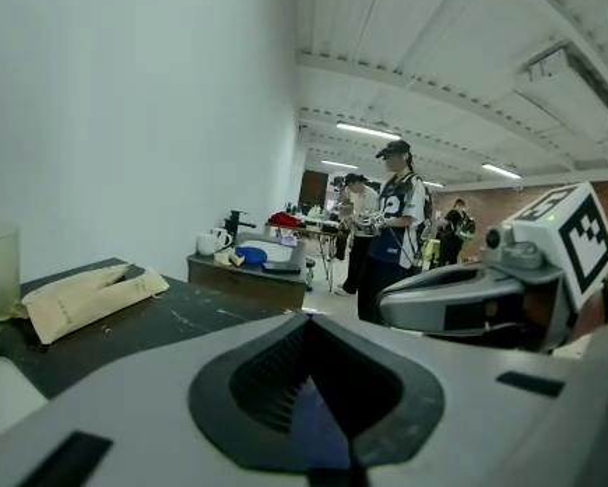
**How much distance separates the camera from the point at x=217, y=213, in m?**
1.02 m.

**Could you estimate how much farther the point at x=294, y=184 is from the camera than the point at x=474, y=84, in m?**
2.05 m.

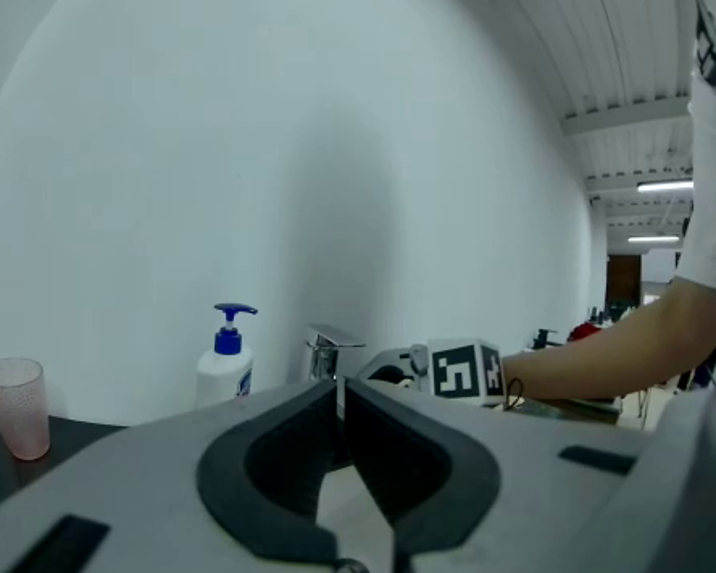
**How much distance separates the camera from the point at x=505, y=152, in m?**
0.82 m.

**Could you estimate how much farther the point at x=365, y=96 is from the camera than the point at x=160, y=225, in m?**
0.16 m.

